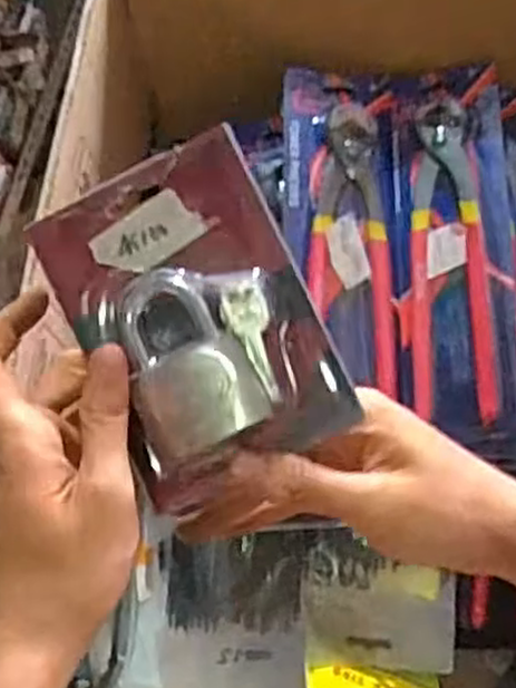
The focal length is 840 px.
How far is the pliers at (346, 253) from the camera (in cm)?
53.9
